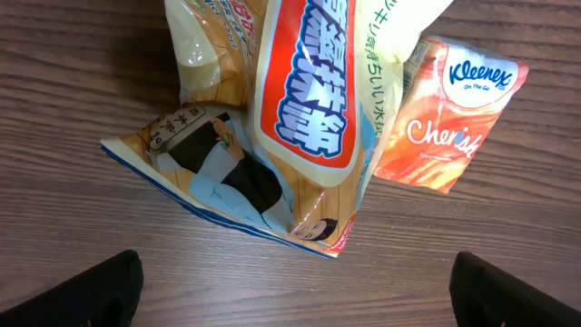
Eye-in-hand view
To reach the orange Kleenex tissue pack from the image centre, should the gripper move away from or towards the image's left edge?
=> away from
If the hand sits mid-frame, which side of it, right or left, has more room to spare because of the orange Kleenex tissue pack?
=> left
